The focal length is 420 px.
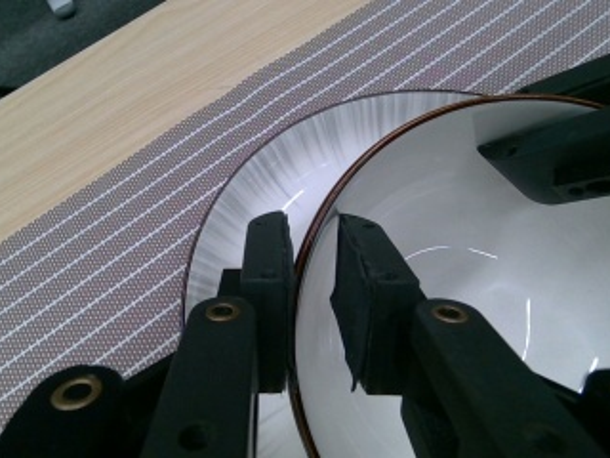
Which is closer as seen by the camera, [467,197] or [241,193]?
[467,197]

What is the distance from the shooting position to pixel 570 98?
96mm

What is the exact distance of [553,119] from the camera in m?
0.095

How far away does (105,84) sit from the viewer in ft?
0.826

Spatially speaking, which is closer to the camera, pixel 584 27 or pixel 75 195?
pixel 75 195

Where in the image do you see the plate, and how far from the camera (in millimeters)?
[273,180], 185 millimeters

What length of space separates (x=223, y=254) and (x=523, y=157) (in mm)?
113

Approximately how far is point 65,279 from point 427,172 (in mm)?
174

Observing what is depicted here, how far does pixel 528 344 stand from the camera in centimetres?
15.2

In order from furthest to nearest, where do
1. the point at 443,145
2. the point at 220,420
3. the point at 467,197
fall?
the point at 467,197, the point at 443,145, the point at 220,420

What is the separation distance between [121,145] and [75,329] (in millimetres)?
104

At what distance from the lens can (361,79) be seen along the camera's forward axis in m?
0.235

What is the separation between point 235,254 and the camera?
0.172 meters

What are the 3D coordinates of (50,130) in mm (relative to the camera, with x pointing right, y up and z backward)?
(-154, 60, -239)

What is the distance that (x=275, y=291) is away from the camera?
74mm

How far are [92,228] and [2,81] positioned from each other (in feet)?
4.454

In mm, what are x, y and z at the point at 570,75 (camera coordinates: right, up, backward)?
(62, 36, -101)

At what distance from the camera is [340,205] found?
0.101 metres
